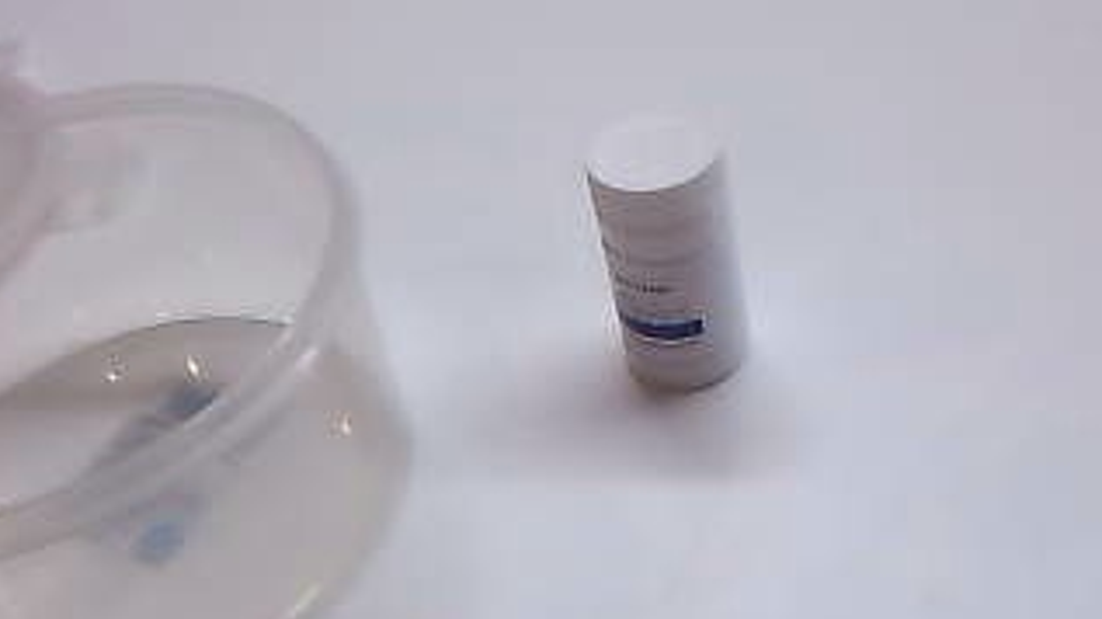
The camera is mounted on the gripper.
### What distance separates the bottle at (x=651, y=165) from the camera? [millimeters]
367 mm

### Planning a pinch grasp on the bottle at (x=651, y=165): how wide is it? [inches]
1.2 in

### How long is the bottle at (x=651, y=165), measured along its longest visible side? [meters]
0.069 m

